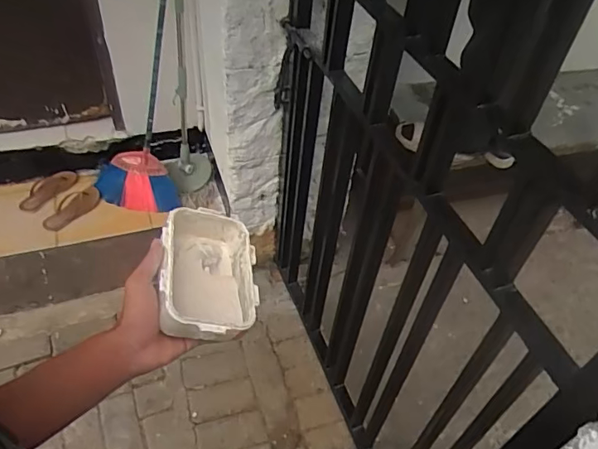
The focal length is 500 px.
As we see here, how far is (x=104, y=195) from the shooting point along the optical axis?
5.732 ft

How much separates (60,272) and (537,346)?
152.5 cm

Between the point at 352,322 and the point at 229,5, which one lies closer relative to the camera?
the point at 229,5

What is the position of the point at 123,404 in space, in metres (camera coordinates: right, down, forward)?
(-0.540, 0.556, 1.540)

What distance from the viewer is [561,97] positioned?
83.89 inches

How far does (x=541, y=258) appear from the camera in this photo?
221.1 centimetres

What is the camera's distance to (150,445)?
4.819 feet

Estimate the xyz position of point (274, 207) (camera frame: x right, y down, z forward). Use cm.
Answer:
(-8.5, -5.9, 173.8)

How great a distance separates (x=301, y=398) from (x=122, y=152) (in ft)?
3.362

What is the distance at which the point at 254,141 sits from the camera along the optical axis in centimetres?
148.3

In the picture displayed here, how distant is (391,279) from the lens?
2.022 meters

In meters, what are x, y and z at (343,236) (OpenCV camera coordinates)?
(0.192, 0.052, 2.159)

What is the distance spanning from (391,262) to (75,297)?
1243mm

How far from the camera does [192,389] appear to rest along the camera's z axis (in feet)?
5.254

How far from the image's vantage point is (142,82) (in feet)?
5.420

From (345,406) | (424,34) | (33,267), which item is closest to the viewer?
(424,34)

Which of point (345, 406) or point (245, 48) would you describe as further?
point (345, 406)

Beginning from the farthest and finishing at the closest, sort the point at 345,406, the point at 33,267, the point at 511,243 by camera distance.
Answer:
the point at 33,267, the point at 345,406, the point at 511,243

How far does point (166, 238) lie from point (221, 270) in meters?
0.090

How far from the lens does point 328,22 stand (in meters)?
1.044

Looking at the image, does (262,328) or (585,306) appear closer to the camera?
(262,328)

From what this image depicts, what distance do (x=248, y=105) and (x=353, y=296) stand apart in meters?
0.593

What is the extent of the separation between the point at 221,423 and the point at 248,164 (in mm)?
805
